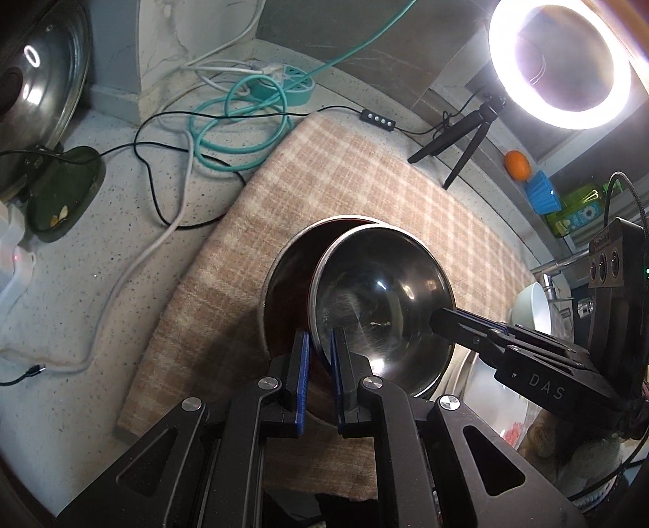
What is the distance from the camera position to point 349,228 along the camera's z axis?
168 mm

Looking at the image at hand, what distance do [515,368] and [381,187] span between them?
263mm

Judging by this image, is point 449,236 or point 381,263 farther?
point 449,236

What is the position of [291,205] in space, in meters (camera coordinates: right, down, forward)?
(-0.029, -0.063, 0.238)

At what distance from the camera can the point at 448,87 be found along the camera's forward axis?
396 millimetres

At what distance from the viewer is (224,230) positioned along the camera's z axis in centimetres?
20.5

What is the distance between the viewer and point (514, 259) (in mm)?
391

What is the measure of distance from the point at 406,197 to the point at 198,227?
25.8 cm

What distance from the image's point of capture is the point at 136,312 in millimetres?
183

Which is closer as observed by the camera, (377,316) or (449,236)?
(377,316)

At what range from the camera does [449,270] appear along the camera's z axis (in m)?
0.29

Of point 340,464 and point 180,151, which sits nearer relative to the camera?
point 340,464

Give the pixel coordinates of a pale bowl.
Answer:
[536,309]

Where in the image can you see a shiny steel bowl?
(381, 309)

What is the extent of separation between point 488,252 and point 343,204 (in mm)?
276

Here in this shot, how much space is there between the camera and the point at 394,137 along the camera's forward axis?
16.31 inches

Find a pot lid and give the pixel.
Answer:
[37,89]

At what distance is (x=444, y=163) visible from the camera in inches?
17.79

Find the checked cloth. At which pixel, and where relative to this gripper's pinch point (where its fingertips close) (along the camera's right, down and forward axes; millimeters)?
(345, 175), offset (30, -147, 150)

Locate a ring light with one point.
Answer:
[560,61]

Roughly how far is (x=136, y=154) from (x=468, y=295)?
469 mm

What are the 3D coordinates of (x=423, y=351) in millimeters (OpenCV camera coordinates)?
(75, 59, 164)
